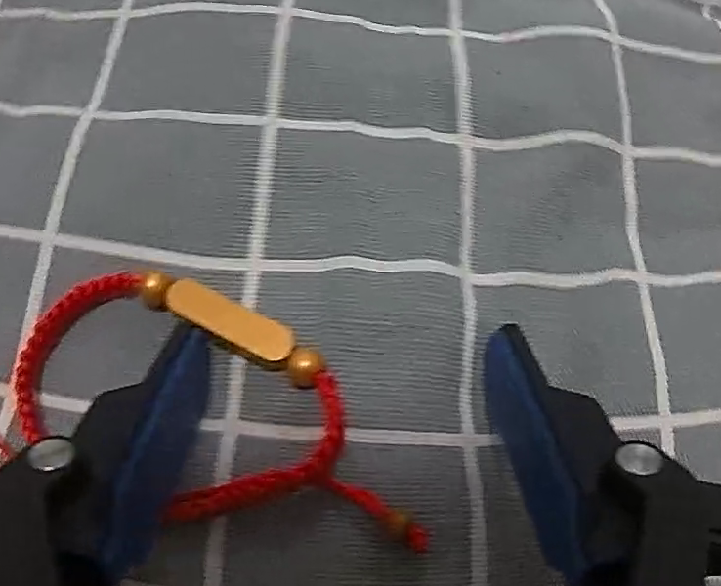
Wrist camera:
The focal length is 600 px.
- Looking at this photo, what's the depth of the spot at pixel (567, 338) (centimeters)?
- 12.7 cm
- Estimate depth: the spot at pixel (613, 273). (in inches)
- 5.2 in
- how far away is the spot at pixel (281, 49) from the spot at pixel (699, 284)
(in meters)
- 0.124 m
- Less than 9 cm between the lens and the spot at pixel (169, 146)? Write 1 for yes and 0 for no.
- 0
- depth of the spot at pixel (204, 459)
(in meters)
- 0.110 m
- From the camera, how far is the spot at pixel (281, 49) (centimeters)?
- 14.8 cm
